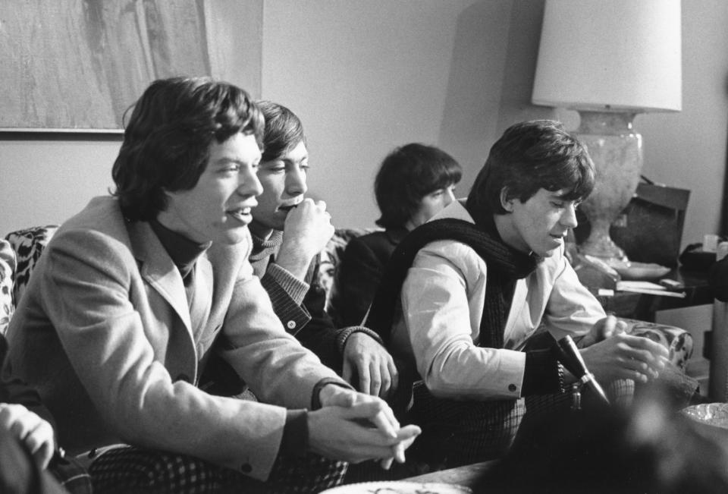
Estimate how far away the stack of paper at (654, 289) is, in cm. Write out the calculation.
Endpoints: (615, 285), (684, 292)
Actual span ≈ 23.4 cm
Span in the image = √((684 - 615)² + (292 - 285)²) = 69 px
Focal length ≈ 900 px
Distance from the camera = focal length × actual span / span in the image = 900 × 23.4 / 69 = 305.2 cm
